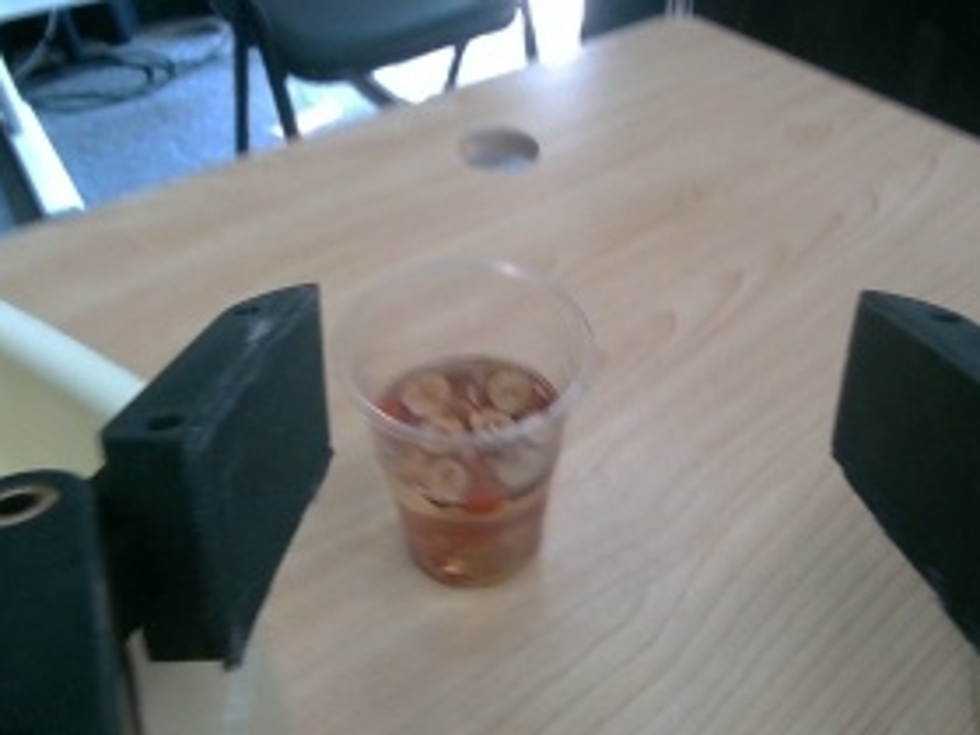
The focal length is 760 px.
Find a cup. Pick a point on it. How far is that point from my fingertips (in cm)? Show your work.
Where the fingertips would meet: pixel (579, 366), depth ≈ 11.4 cm
Cup: pixel (467, 334), depth ≈ 24.8 cm
Ahead = object depth - fingertip depth = 24.8 - 11.4 = 13.4 cm
Right of the fingertips ≈ -2.5 cm
Down from the fingertips ≈ -0.2 cm
Distance = √(ahead² + right² + down²) = √(13.4² + (-2.5)² + (-0.2)²) = 13.6 cm
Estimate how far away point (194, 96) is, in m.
1.750
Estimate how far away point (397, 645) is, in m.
0.241
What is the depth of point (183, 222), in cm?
40.4
